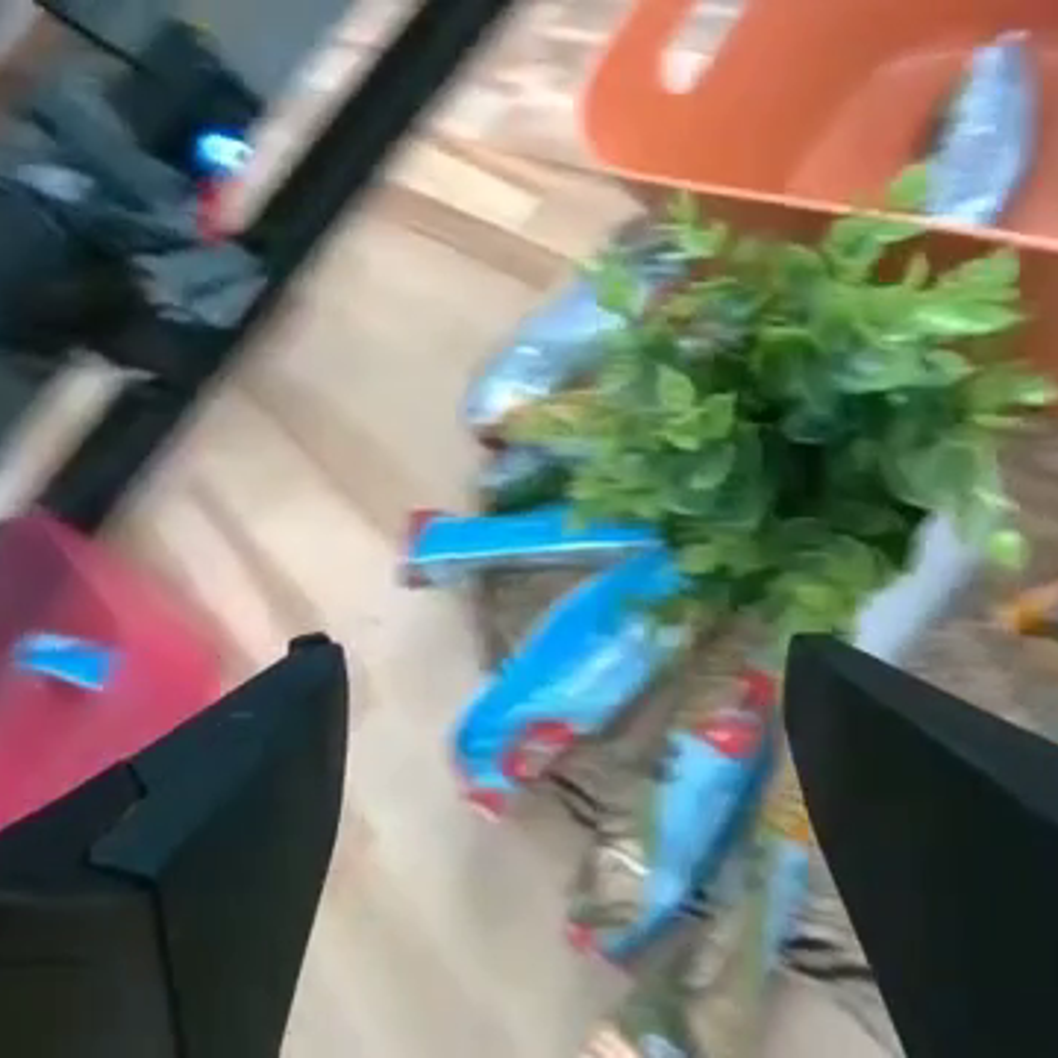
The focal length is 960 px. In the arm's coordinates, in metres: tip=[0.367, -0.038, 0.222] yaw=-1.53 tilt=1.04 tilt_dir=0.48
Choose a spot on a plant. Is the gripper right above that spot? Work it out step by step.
Plant: at (806, 395)
Where the gripper would land: (1012, 922)
Error right in the image ≈ 0.011 m (measured parallel to the ground, though from here the point appears left of the landing spot)
Error up in the image ≈ 0.089 m
Image right, in the arm's axes = (cos(yaw), sin(yaw)) = (cos(-1.53), sin(-1.53)) = (0.041, -0.999)
Image up, in the arm's axes = (-sin(yaw), cos(yaw)) = (0.999, 0.041)
Move = error right × image right + error up × image up = 0.011 × (0.041, -0.999) + 0.089 × (0.999, 0.041) = (0.089, -0.007) m
Target = tip + move = (0.367, -0.038) + (0.089, -0.007) = (0.456, -0.045) m
Length of the move = √(0.089² + (-0.007)²) = 0.089 m
Lined up (within 0.02 m)? 0.089 ≥ 0.02, so no
